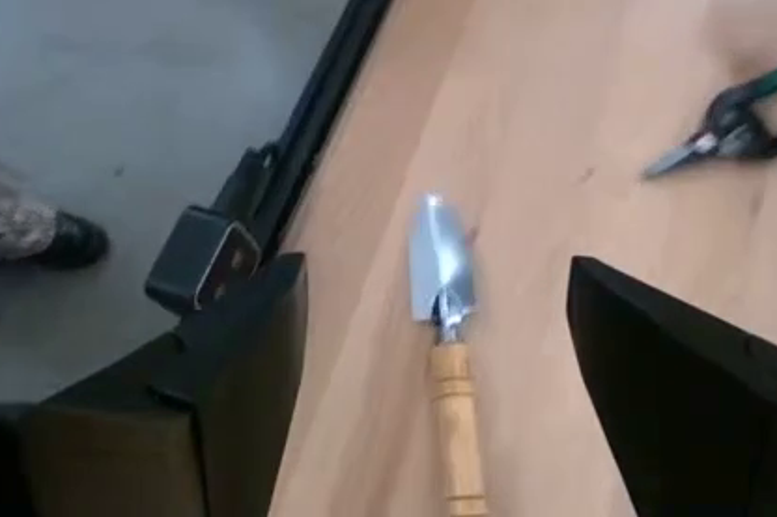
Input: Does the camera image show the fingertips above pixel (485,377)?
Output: yes
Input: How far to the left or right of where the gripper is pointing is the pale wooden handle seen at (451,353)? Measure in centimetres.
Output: 1.9 centimetres right
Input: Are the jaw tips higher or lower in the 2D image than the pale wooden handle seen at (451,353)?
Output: higher
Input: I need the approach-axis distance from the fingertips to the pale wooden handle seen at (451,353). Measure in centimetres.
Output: 14.0 centimetres
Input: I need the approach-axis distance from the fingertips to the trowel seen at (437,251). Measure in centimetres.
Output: 18.0 centimetres
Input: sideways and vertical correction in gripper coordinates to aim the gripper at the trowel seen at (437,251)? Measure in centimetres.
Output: 1.5 centimetres right, 8.6 centimetres down
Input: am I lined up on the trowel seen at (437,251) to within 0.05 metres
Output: no
